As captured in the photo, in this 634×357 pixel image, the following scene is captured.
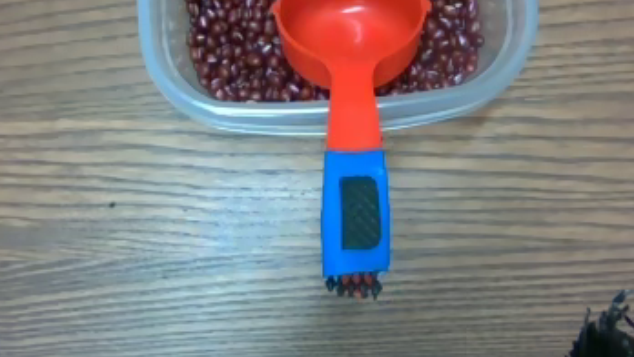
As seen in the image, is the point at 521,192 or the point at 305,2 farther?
the point at 521,192

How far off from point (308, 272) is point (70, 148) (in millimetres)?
139

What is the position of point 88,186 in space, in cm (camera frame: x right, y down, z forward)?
(-11.8, 0.4, 30.0)

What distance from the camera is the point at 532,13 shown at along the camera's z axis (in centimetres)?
23.0

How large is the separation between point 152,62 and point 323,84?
0.07m

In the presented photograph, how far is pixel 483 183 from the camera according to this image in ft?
0.98

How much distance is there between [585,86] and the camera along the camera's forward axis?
0.30 m

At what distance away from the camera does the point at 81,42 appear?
0.31 meters

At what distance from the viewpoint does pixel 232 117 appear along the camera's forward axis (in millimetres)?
229

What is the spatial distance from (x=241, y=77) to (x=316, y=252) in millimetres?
93

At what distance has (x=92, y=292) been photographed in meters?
0.30

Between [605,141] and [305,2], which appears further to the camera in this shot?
[605,141]

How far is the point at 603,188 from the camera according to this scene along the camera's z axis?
297mm

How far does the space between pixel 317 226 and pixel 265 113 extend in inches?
3.46

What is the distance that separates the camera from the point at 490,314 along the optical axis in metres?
0.29

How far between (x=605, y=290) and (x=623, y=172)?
58mm

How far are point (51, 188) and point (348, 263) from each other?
0.599ft

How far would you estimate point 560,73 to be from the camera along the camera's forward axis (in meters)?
0.30

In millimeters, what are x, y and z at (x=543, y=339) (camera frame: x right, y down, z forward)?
(107, 76, 292)

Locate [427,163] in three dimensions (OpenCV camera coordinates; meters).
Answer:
(0.055, -0.008, 0.299)
